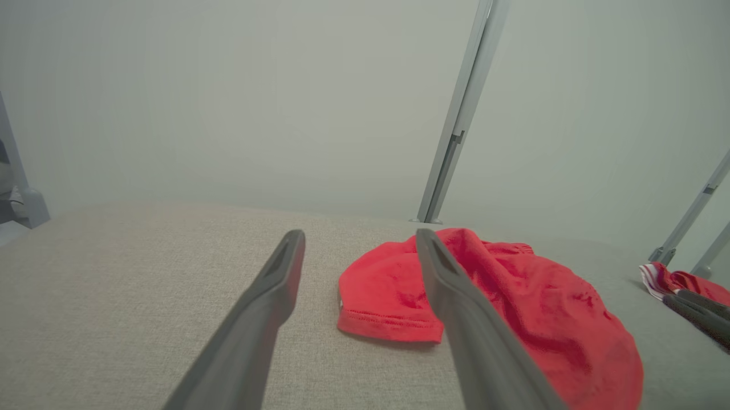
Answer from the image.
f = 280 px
### Guess how far the spot at (332, 89) is from the lens.
0.626 meters

### The spot at (629, 298) and the spot at (80, 121): how much farther off is the second one?
0.190 meters

### Quick one: the spot at (129, 290) or the spot at (240, 367), which is farther out from the camera?
The spot at (129, 290)

### Say the depth of the spot at (646, 254).
1.011 meters

### how far away is the spot at (546, 241) from the camera in this shot
0.530 meters

